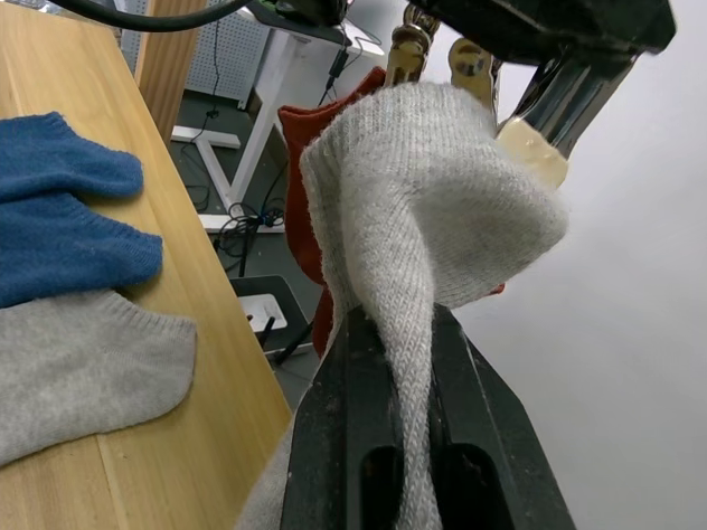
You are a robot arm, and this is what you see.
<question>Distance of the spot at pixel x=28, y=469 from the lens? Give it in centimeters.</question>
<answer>The spot at pixel x=28, y=469 sits about 19.8cm away.</answer>
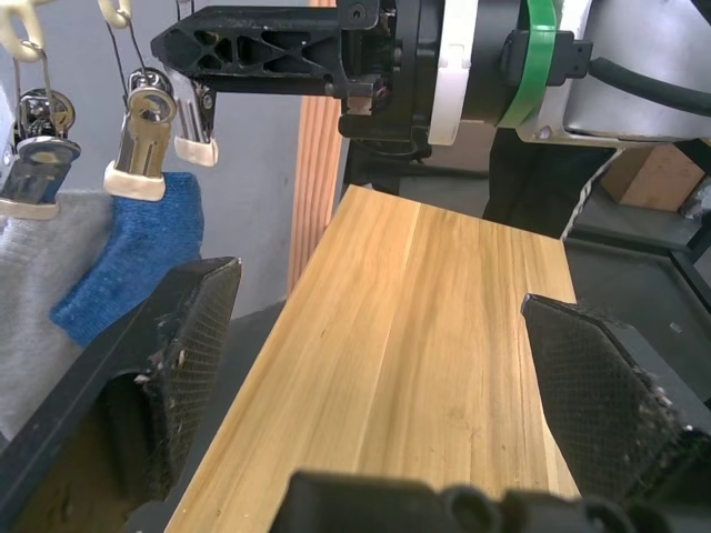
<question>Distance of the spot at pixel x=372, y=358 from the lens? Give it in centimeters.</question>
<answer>The spot at pixel x=372, y=358 sits about 38.4cm away.</answer>
